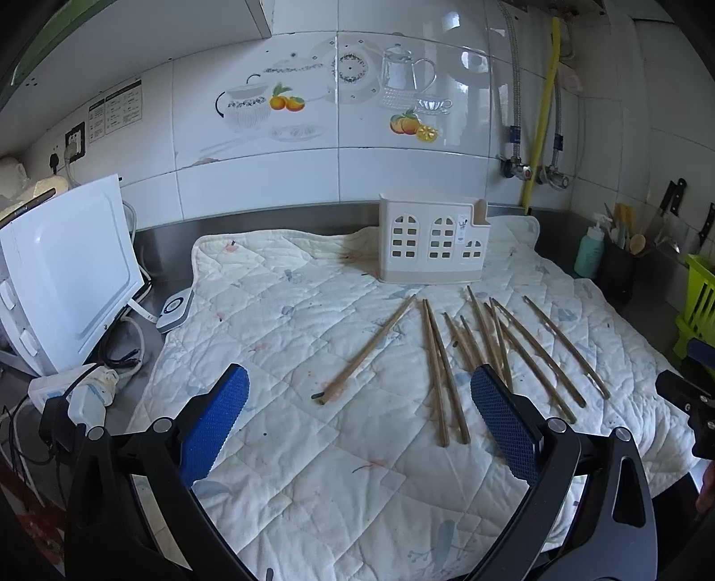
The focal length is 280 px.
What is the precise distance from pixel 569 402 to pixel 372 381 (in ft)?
0.769

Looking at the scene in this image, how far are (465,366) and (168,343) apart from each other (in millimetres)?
395

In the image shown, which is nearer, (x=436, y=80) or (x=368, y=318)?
(x=368, y=318)

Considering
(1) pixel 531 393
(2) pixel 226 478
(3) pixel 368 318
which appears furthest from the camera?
(3) pixel 368 318

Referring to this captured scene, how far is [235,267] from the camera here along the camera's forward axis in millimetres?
498

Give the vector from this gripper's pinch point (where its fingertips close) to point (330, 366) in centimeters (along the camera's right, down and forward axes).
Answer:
(-3.2, 5.2, 16.9)

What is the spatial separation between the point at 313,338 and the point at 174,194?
42.5 cm

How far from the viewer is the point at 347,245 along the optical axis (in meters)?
0.517

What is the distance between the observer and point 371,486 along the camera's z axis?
0.178m

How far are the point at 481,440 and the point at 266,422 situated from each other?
20.3 cm

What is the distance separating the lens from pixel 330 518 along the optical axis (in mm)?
153

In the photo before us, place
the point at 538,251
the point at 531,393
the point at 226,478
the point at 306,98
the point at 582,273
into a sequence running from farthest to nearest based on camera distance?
1. the point at 538,251
2. the point at 582,273
3. the point at 306,98
4. the point at 531,393
5. the point at 226,478

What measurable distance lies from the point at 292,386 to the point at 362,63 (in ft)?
1.790

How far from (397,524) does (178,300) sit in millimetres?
440

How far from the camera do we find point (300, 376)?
285 mm

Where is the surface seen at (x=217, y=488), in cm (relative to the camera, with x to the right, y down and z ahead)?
(-11.9, 16.7, 16.2)

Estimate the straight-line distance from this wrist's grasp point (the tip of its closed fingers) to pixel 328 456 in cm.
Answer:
13.3

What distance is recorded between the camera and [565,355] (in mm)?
290

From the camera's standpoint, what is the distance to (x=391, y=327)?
0.359m

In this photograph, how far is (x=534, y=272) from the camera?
0.508 metres

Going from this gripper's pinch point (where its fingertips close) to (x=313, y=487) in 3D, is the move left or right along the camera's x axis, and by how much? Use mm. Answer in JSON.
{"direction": "left", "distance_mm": 37}

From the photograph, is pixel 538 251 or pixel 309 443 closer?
pixel 309 443

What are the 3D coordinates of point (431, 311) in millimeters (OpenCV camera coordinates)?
(102, 33, 385)

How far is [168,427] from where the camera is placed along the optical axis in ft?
0.198

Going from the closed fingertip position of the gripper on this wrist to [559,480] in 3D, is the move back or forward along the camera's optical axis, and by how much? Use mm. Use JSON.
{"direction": "back", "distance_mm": 90}

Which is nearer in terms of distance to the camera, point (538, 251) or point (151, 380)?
point (151, 380)

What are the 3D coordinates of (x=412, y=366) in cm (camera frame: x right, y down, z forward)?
(5.9, 8.8, 29.8)
